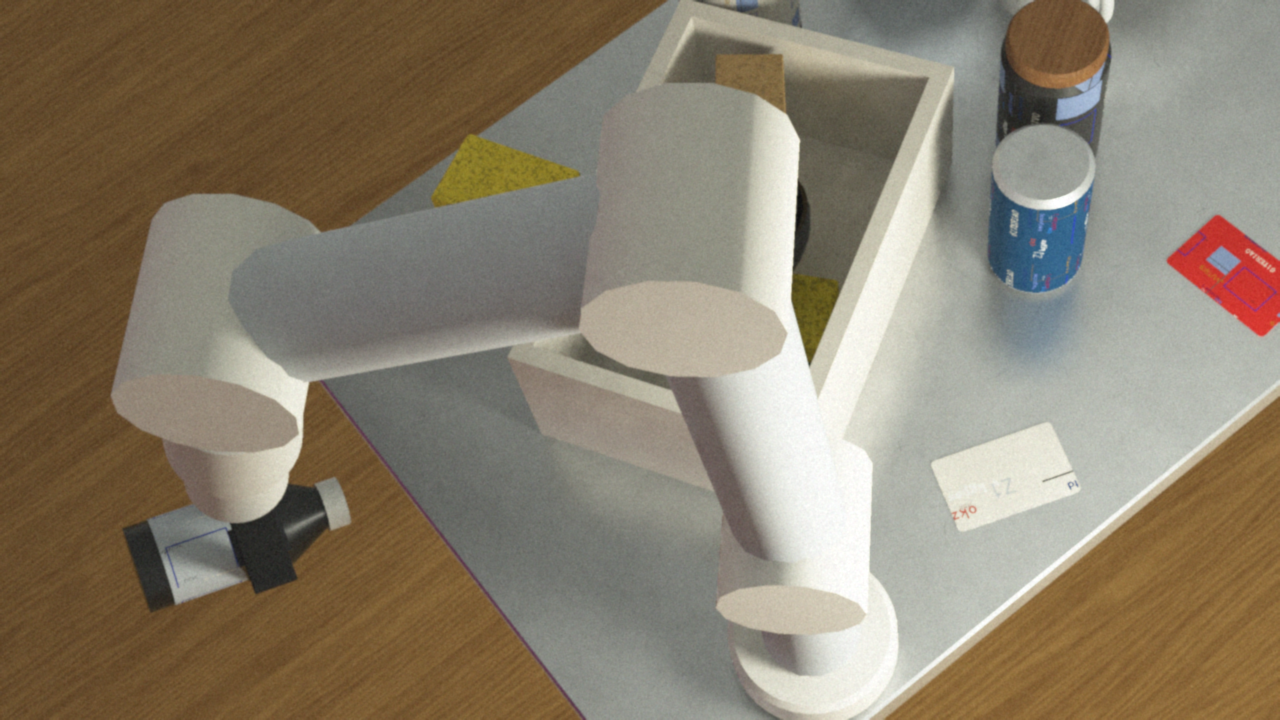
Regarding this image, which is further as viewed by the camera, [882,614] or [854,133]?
[854,133]

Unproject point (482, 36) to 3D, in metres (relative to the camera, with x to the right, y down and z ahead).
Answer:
(-0.206, -0.422, 2.424)

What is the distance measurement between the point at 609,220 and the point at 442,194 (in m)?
0.668

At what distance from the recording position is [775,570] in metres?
0.984

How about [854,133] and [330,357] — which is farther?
[854,133]

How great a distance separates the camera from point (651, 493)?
127.5 centimetres

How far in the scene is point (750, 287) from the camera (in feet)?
2.288

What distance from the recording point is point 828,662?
3.762ft

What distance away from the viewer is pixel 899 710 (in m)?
1.950

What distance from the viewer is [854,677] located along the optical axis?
1.162 m

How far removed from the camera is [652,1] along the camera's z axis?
2411mm

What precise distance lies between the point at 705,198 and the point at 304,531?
488 mm

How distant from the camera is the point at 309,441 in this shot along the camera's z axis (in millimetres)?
2190

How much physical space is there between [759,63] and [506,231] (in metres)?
0.575

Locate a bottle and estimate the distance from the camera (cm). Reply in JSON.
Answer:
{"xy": [205, 552], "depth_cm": 108.1}

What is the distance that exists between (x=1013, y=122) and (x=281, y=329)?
0.663 metres

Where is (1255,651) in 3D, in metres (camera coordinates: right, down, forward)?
(0.638, 0.302, 1.926)

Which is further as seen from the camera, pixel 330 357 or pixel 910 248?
pixel 910 248

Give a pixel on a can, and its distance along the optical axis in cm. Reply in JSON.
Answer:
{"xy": [1039, 207], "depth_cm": 119.8}
